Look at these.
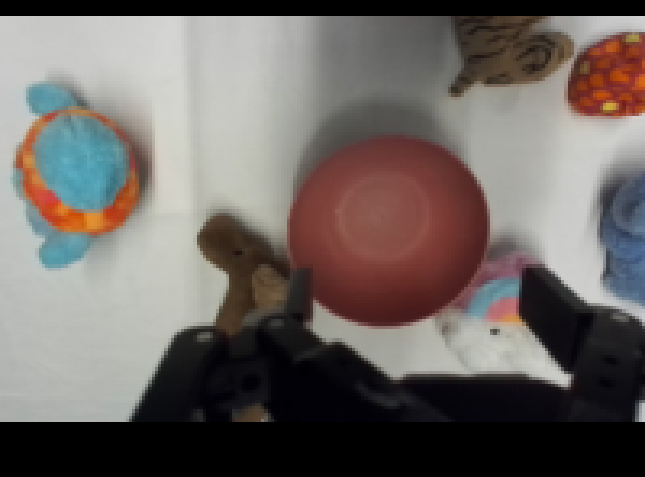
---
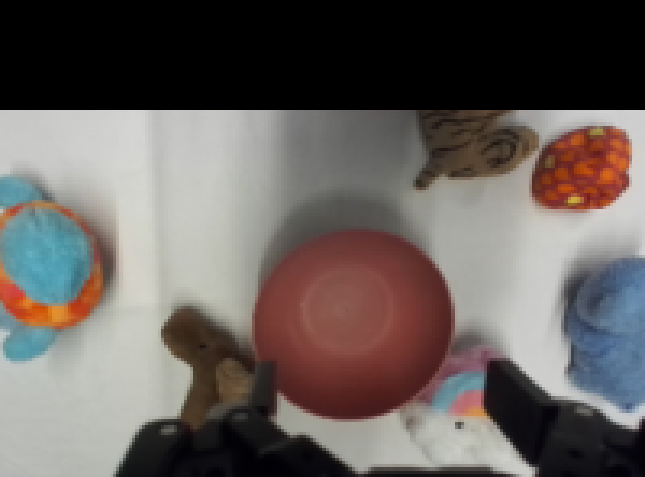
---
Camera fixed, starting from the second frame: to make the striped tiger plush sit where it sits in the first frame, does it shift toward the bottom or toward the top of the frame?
toward the top
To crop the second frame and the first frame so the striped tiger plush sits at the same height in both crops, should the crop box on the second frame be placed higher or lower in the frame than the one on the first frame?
lower
